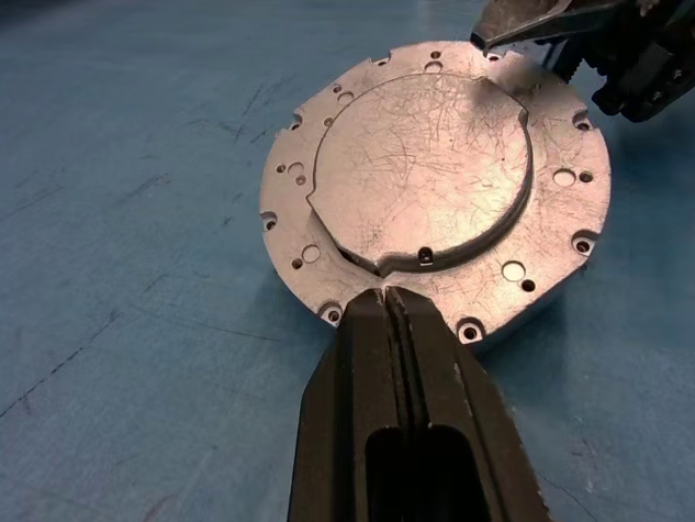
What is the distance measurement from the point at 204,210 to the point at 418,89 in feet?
0.331

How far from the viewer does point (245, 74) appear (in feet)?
0.942

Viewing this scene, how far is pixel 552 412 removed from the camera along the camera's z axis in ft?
0.369

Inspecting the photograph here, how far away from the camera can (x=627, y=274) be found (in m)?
0.144

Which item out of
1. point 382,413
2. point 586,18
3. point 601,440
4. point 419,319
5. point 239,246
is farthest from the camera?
point 239,246

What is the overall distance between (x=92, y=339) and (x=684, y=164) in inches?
9.52

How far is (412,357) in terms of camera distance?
0.072 metres

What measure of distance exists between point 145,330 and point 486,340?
0.105 metres

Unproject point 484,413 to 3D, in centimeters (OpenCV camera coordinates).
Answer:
(2.0, 2.3, 6.3)

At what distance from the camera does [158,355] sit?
0.434ft

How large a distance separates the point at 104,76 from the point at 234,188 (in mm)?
183

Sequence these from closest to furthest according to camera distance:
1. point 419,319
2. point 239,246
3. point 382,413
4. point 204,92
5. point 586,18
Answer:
1. point 382,413
2. point 419,319
3. point 586,18
4. point 239,246
5. point 204,92

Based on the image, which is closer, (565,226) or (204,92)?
(565,226)

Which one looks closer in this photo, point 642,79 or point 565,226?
point 565,226

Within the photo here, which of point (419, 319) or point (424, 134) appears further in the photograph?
point (424, 134)

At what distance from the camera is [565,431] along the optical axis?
0.357 feet

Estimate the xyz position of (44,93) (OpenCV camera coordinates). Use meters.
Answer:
(-0.196, -0.108, 0.280)

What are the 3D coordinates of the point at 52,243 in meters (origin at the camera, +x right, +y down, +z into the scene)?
(-0.118, -0.007, 0.173)

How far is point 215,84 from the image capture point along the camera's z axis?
27.7cm

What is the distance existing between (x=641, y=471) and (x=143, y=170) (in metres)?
0.218

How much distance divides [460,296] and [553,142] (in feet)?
0.168

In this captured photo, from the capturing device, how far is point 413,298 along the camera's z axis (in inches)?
3.91

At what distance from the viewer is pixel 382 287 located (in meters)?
0.110
